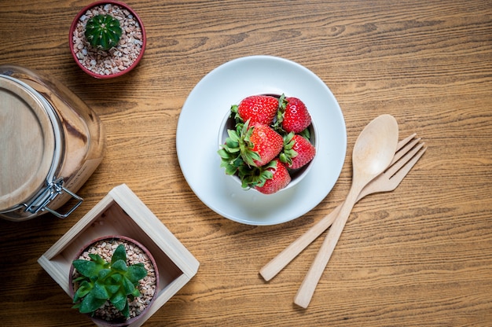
Input: Please tell me the depth of the jar metal clasp @ (50, 196) as seen from the camera.
Output: 54 cm
Input: How much extra distance from the camera does the spoon handle @ (325, 251) have compared with the strawberry @ (250, 146)?
Output: 9 cm
Input: i need the depth for the point at (185, 148)
Output: 61 cm
Input: What's the depth of the wooden spoon @ (363, 173) in this frame?
Output: 63 cm
Input: is the camera less than 100 cm away from the wooden fork @ (376, 185)
(Y/N)
Output: Y
Input: distance from camera to the white ceramic plate @ (211, 120)?
Output: 62 cm
